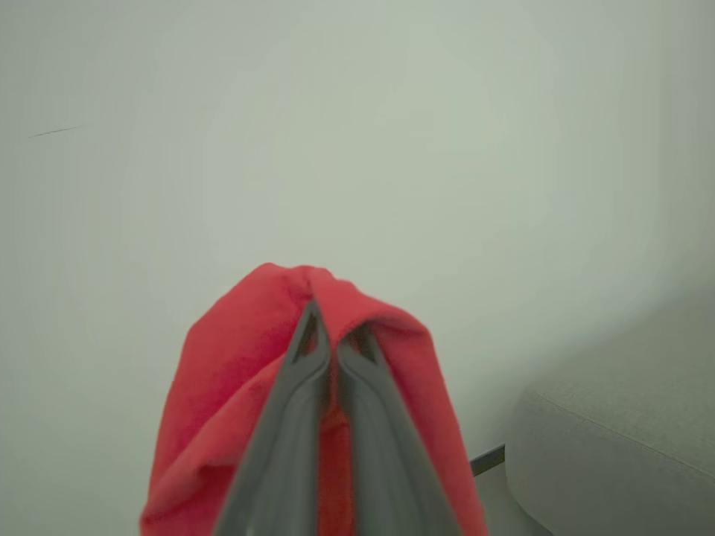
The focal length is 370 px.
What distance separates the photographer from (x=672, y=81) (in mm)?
906

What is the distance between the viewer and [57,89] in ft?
1.39

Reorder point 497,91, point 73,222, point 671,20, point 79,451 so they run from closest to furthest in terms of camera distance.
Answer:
point 73,222 < point 79,451 < point 497,91 < point 671,20

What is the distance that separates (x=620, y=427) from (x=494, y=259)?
0.40 m

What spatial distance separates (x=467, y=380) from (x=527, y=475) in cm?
22.9

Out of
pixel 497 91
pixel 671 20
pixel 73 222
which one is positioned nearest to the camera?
pixel 73 222

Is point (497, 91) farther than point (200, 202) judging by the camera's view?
Yes

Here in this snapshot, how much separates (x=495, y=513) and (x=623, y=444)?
427 millimetres

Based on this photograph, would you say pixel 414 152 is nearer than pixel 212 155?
No

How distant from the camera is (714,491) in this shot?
0.40m

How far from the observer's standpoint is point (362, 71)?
0.63 meters

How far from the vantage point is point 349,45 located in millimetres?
595

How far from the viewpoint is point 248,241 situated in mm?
598

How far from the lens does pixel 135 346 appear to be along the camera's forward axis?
22.51 inches

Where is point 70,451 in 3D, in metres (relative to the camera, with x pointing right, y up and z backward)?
(-0.477, -0.305, -0.544)

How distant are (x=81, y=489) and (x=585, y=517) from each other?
82.3 cm

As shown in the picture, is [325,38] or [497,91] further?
[497,91]

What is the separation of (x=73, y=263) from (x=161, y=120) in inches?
9.74

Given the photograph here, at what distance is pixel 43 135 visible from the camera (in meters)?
0.43

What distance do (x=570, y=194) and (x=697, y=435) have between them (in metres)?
0.56

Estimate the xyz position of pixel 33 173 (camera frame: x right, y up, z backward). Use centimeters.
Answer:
(-42.1, 12.5, -43.7)

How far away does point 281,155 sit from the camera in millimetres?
588

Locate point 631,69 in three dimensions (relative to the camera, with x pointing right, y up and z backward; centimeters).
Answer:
(63.7, 46.2, -85.6)
